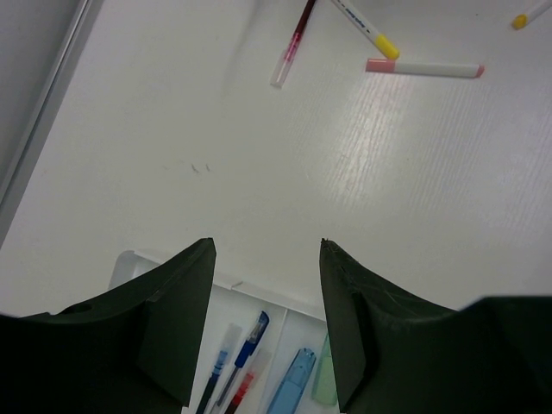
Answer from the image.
Q1. Sweeping across the image from its right edge, which of the yellow-capped pen located at x=359, y=21 or the red pen located at x=261, y=360 would the gripper draw level with first?
A1. The yellow-capped pen

Q2. If this photo were printed on thin paper and held up to a light, would the yellow-capped pen located at x=359, y=21 look to the right or left of the red pen located at x=261, y=360 when seen from the back?
A2. Left

